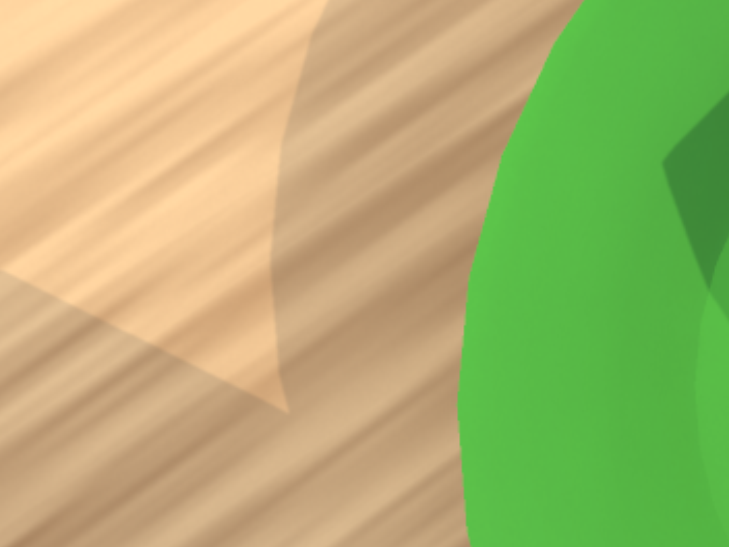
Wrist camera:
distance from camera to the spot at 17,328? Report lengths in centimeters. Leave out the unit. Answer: 16.5
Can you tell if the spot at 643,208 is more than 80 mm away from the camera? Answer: yep
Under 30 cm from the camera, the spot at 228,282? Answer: yep
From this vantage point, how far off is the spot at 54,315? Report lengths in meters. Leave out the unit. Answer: 0.165
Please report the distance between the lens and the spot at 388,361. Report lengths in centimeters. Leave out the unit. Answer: 17.2
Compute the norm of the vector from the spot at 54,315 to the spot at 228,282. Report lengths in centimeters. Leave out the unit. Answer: 2.3
